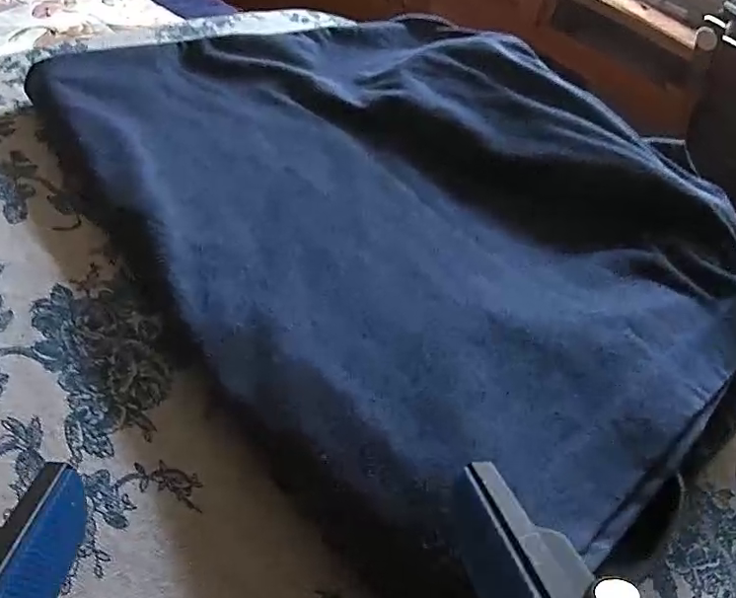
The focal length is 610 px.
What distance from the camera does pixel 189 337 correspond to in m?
0.170

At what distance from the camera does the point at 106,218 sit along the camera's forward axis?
0.689 feet

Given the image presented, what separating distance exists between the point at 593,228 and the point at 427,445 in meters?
0.145

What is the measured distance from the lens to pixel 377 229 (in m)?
0.223

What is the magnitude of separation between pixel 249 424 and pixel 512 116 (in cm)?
20.1

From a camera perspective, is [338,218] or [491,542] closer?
[491,542]

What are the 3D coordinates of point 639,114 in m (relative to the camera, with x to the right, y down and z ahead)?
(0.595, -0.391, 1.181)

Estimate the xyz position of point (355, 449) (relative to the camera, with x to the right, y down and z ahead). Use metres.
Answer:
(-0.003, 0.037, 0.148)

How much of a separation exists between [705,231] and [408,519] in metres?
0.198

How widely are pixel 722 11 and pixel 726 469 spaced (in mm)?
1372

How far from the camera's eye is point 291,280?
193 mm

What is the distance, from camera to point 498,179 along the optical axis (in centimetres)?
26.3

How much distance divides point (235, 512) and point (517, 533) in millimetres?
85

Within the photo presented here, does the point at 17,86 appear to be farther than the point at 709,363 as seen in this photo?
Yes

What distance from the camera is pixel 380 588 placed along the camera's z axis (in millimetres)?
140

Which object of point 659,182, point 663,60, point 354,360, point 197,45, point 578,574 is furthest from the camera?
point 663,60

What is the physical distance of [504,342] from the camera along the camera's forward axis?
18.4 cm

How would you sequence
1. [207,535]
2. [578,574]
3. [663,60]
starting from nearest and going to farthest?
1. [578,574]
2. [207,535]
3. [663,60]

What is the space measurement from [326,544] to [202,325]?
0.234 ft

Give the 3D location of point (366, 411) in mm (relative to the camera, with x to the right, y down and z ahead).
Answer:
(0, 29, 155)

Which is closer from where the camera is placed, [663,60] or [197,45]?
[197,45]

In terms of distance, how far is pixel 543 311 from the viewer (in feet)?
0.653

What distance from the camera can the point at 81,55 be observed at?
264mm
